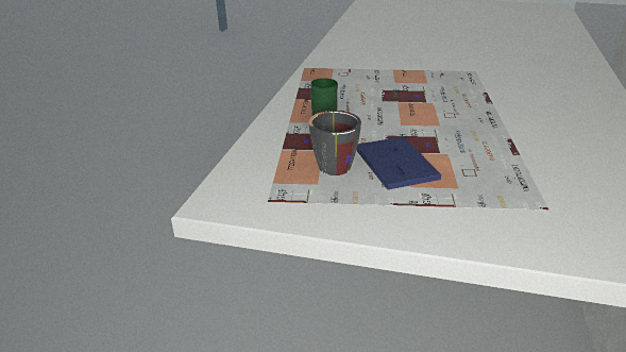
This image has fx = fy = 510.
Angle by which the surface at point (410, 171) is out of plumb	90°
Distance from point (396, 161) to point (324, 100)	15 centimeters
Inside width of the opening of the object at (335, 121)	6 centimeters
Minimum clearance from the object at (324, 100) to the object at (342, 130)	8 centimeters
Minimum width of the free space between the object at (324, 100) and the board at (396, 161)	8 centimeters
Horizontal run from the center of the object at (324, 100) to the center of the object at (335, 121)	14 centimeters
